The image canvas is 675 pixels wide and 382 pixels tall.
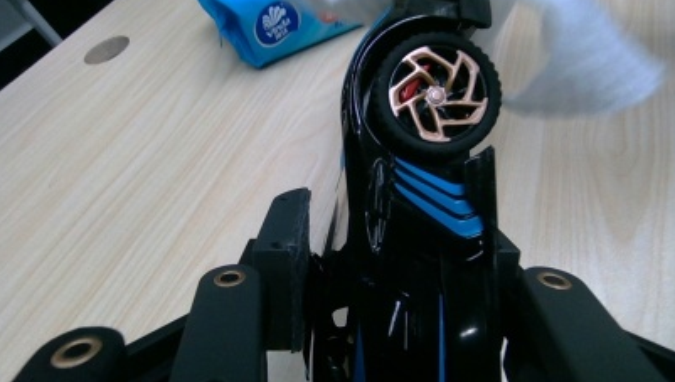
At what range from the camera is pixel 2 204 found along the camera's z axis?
0.263m

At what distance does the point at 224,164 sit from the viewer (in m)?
0.242

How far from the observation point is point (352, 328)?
7.8cm

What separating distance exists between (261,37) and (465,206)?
0.243 metres

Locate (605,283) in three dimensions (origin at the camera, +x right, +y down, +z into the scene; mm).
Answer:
(114, 39, 154)

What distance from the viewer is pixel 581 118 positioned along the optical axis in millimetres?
208

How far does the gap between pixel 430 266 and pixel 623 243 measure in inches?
5.55

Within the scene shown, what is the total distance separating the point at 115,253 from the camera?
0.216m

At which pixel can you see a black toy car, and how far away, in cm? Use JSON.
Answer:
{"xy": [426, 160], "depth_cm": 8.0}

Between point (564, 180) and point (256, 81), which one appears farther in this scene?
point (256, 81)

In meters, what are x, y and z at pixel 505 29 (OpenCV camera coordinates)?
(0.123, -0.118, 0.267)

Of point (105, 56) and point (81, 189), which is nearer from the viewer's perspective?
point (81, 189)

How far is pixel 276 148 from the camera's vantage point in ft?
0.789

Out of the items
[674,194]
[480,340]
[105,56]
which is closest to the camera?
[480,340]

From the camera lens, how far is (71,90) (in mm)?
342

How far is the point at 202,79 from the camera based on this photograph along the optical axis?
1.007 ft

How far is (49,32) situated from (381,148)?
211.1cm

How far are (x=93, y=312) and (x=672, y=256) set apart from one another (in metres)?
0.280
